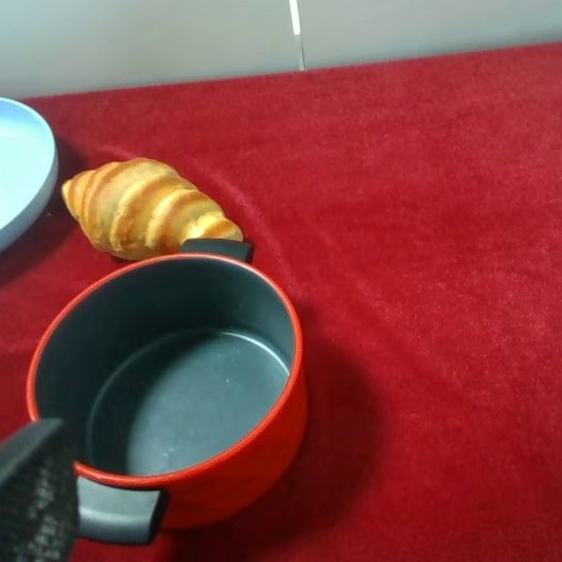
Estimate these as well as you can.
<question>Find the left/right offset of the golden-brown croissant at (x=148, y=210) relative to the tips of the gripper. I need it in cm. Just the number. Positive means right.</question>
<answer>-10.5</answer>
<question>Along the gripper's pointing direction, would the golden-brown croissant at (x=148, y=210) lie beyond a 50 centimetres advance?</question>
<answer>no</answer>
